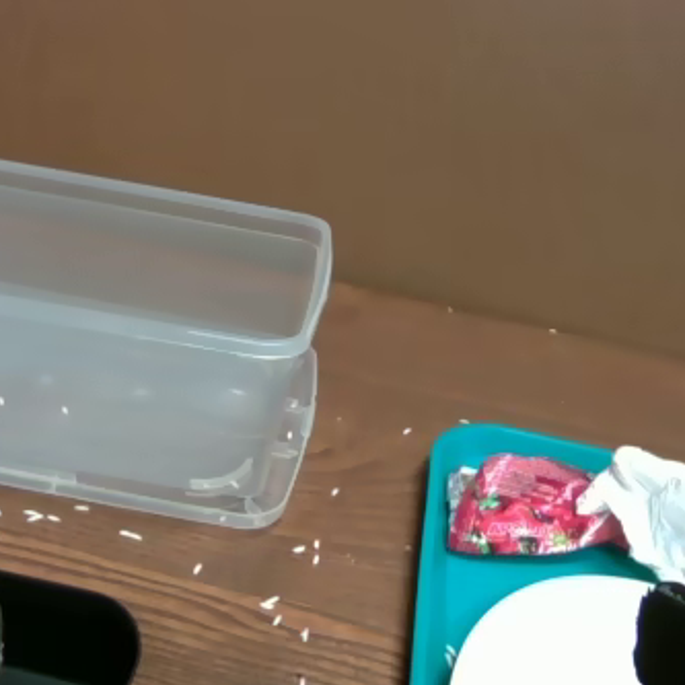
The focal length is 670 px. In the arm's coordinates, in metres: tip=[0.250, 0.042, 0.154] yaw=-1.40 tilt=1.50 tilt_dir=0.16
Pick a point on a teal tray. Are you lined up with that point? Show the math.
Teal tray: pixel (467, 583)
Going straight down, the gripper lands: below the image
Offset right in the image ≈ 0.099 m
Offset up in the image ≈ 0.164 m
Image right, in the arm's axes = (cos(yaw), sin(yaw)) = (cos(-1.40), sin(-1.40)) = (0.170, -0.985)
Image up, in the arm's axes = (-sin(yaw), cos(yaw)) = (0.985, 0.170)
Move = offset right × image right + offset up × image up = 0.099 × (0.170, -0.985) + 0.164 × (0.985, 0.170) = (0.178, -0.070) m
Target = tip + move = (0.250, 0.042) + (0.178, -0.070) = (0.428, -0.028) m
Distance to move = √(0.178² + (-0.070)²) = 0.191 m
Lined up (within 0.02 m)? 0.191 ≥ 0.02, so no
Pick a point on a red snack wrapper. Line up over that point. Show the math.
Red snack wrapper: pixel (517, 517)
Going straight down, the gripper lands: below the image
Offset right in the image ≈ 0.126 m
Offset up in the image ≈ 0.194 m
Image right, in the arm's axes = (cos(yaw), sin(yaw)) = (cos(-1.40), sin(-1.40)) = (0.170, -0.985)
Image up, in the arm's axes = (-sin(yaw), cos(yaw)) = (0.985, 0.170)
Move = offset right × image right + offset up × image up = 0.126 × (0.170, -0.985) + 0.194 × (0.985, 0.170) = (0.213, -0.091) m
Target = tip + move = (0.250, 0.042) + (0.213, -0.091) = (0.463, -0.049) m
Distance to move = √(0.213² + (-0.091)²) = 0.232 m
Lined up already (within 0.02 m)? 0.232 ≥ 0.02, so no
